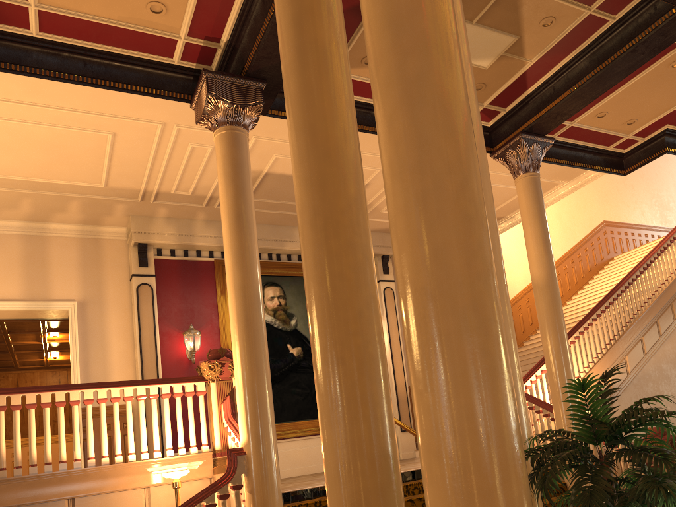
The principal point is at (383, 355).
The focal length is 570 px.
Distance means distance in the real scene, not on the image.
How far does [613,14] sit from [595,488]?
6.21m

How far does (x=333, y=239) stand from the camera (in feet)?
8.67

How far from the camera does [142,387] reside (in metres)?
6.35

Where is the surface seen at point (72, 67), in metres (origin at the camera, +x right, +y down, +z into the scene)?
(-3.15, -2.88, 5.73)

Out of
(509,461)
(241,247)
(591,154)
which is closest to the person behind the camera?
(509,461)

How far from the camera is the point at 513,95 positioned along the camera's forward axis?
299 inches

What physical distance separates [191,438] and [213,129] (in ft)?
11.1

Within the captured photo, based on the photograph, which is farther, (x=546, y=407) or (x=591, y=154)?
(x=591, y=154)

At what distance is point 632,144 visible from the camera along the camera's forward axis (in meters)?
9.46

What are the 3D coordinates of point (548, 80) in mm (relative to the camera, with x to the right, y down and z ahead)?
(2055, -3504, 7315)

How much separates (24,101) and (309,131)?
5672 mm

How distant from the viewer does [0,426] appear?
5668 mm

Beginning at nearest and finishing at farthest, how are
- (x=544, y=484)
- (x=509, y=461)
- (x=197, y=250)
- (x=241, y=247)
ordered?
(x=509, y=461)
(x=544, y=484)
(x=241, y=247)
(x=197, y=250)

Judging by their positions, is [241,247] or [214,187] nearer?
[241,247]

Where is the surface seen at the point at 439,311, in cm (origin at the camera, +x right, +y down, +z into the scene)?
(18, -14, 186)

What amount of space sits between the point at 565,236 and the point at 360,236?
14.5 metres

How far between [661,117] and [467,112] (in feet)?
27.0

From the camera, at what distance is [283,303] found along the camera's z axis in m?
11.2

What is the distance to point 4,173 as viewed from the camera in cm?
798

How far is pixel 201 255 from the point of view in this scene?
10.7m

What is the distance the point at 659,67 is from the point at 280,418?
804 cm

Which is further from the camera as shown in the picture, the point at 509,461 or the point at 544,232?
the point at 544,232

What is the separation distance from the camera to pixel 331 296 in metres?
2.61
